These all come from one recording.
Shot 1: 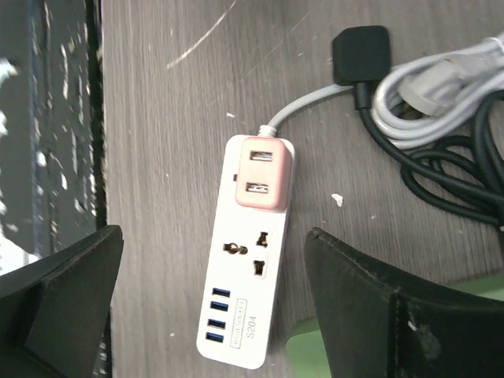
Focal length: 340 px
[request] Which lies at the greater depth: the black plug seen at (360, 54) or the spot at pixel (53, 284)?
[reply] the black plug seen at (360, 54)
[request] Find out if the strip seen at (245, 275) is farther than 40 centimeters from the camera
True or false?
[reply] false
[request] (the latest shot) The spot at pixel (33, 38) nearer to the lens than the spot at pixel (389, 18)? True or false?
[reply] false
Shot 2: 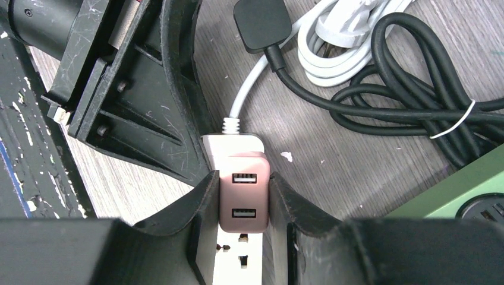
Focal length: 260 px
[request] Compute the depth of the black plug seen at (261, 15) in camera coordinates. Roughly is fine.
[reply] 17 centimeters
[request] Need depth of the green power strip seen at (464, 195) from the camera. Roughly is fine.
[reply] 14 centimeters
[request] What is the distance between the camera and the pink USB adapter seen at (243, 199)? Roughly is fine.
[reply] 10 centimeters
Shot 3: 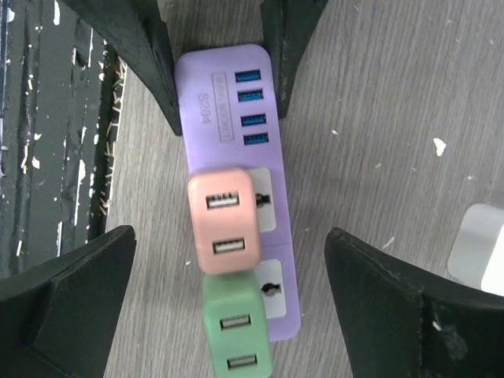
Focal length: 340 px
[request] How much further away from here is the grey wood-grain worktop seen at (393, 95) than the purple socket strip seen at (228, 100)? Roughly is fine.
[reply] 3 centimeters
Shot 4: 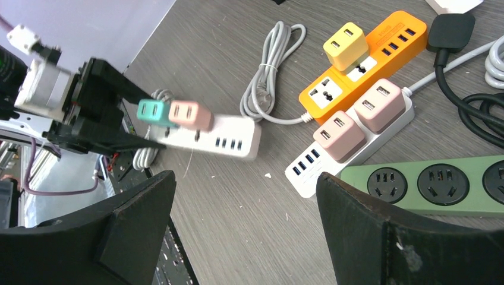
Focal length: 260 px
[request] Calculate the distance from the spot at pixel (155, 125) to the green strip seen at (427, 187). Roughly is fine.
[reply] 35 centimeters
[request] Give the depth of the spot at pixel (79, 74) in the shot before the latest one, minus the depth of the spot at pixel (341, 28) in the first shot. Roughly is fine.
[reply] -8 centimeters
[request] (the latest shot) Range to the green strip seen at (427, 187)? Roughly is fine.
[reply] 23 centimeters
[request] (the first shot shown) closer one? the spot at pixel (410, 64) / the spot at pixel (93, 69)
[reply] the spot at pixel (410, 64)
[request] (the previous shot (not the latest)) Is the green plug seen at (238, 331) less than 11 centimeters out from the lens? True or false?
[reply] false
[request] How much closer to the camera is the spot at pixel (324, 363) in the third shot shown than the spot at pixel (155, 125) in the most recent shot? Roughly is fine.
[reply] 17 centimeters
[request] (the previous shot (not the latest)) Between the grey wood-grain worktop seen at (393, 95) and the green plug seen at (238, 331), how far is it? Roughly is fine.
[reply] 16 centimeters
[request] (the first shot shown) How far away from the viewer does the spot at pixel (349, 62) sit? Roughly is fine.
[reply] 23 centimeters
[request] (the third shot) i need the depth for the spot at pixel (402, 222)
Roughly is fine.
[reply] 21 centimeters
